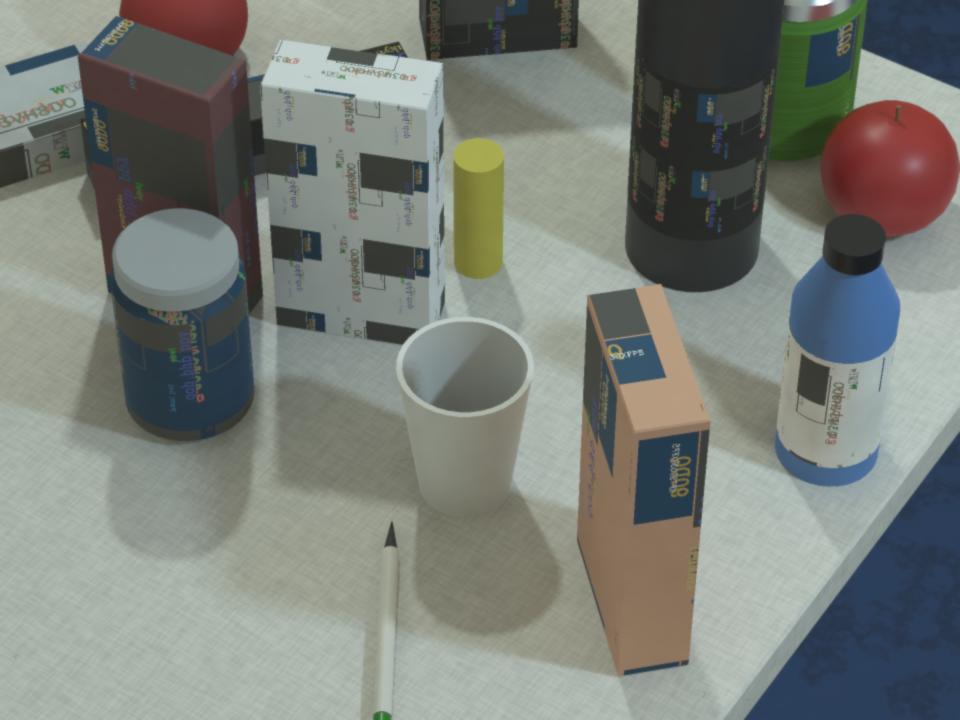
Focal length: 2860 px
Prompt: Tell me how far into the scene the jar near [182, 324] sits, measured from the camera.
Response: 1.45m

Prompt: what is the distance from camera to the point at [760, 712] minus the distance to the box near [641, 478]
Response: 1.20m

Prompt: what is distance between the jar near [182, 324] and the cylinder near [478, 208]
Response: 0.20m

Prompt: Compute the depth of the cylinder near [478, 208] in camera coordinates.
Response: 1.56m

